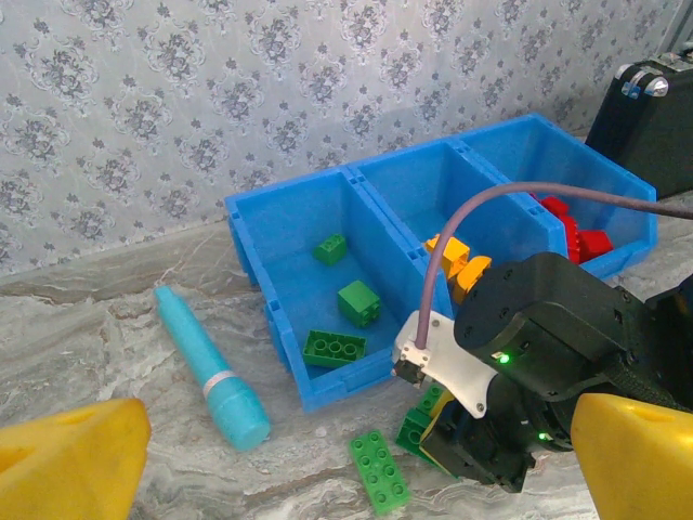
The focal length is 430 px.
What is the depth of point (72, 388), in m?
0.445
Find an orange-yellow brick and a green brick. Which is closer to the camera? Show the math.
Orange-yellow brick: at (456, 255), depth ≈ 48.2 cm
Green brick: at (383, 482), depth ≈ 36.4 cm
Depths: 36.4 < 48.2
Closer: green brick
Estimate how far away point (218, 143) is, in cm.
56.8
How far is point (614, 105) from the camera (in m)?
0.498
